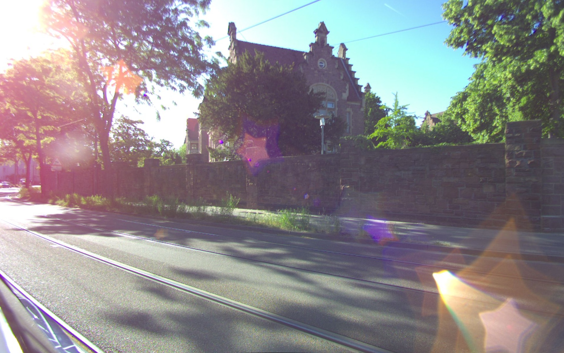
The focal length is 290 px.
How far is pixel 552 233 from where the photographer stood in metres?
7.10

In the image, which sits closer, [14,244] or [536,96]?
[14,244]

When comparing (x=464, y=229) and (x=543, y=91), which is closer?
(x=464, y=229)

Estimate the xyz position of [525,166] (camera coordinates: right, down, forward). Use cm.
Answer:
(631, -22, 747)

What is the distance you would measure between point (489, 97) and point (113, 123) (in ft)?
62.3

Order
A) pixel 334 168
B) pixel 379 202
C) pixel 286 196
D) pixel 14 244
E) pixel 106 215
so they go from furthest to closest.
1. pixel 106 215
2. pixel 286 196
3. pixel 334 168
4. pixel 379 202
5. pixel 14 244

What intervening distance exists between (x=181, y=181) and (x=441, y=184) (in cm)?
1344

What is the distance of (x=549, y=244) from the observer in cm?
610

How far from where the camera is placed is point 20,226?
10.2 m

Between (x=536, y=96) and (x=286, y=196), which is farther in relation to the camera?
(x=536, y=96)

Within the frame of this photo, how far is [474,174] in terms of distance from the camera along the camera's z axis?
8221 mm

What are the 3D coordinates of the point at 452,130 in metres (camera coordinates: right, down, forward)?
(39.92, -10.00, 66.98)

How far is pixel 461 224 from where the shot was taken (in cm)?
833

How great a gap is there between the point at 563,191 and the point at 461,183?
2132mm

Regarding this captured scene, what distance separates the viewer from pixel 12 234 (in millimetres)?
8525

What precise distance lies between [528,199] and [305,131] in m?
14.8

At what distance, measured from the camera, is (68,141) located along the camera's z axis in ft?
128

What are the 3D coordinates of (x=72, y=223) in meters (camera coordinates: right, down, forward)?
(-7.96, 1.79, 11.34)

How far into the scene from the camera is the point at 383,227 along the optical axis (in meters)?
8.33

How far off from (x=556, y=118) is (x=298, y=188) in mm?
12717

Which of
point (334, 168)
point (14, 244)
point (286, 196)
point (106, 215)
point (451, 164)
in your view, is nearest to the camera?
point (14, 244)

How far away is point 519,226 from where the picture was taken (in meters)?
7.52

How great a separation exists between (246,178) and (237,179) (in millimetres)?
532
